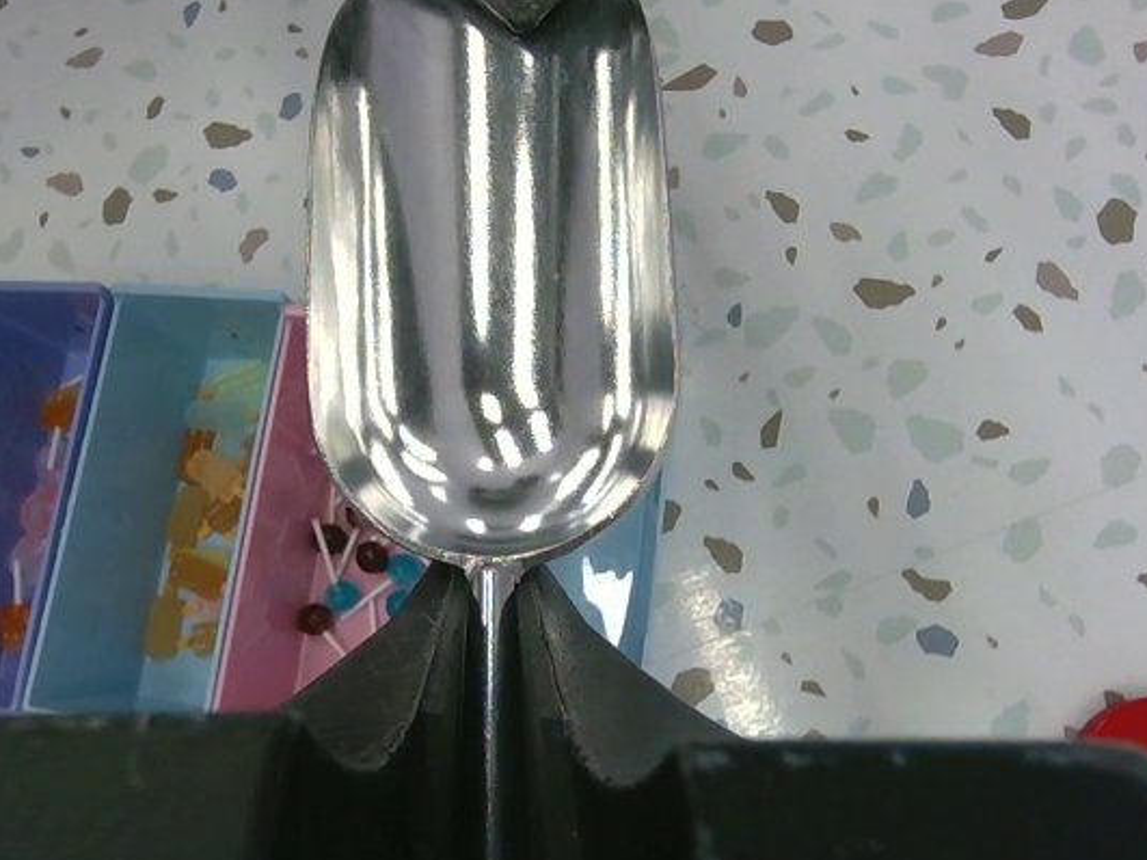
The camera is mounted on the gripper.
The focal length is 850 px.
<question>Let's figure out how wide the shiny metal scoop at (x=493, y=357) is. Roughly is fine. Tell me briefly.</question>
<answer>Around 6 cm across.</answer>
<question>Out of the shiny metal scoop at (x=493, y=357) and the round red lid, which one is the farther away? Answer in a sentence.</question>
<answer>The round red lid is more distant.</answer>
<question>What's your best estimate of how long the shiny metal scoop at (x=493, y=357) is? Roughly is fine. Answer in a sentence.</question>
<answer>It's 9 cm long.</answer>
